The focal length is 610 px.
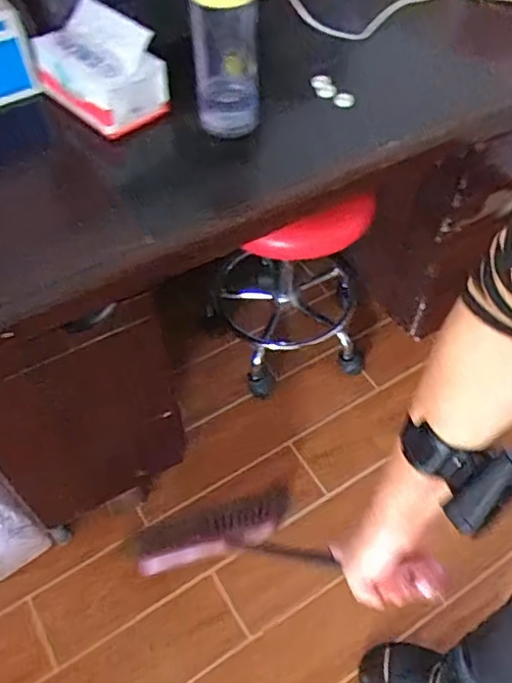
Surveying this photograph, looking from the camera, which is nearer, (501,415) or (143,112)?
(501,415)

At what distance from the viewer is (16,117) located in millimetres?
823

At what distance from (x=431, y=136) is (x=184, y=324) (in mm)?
786

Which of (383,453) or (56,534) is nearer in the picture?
(56,534)

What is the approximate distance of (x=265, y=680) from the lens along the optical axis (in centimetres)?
108.2

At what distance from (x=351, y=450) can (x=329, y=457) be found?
0.051 meters

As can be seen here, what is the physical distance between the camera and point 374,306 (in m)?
1.489

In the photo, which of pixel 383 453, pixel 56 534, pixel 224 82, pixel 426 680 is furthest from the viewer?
pixel 383 453

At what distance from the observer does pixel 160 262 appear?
69.1 cm

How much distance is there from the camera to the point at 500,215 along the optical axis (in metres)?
1.123

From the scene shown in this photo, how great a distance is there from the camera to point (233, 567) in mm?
1193

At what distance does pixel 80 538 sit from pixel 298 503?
0.458 meters

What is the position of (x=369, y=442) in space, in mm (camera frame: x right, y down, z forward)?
(252, 225, 1338)

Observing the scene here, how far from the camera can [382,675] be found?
105.3 cm

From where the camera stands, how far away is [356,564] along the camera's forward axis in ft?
1.697

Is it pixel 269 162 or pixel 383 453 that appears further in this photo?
pixel 383 453

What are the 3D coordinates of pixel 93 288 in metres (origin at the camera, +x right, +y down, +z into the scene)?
(-0.175, -0.056, 0.681)

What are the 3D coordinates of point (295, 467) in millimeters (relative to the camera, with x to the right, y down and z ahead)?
(87, 273, 1313)

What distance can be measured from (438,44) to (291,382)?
0.756 metres

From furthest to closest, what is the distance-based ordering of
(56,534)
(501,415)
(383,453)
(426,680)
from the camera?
1. (383,453)
2. (56,534)
3. (426,680)
4. (501,415)

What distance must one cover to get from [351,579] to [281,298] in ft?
2.975

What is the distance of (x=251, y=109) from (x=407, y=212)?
0.399 meters

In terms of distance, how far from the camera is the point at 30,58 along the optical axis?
2.616 feet
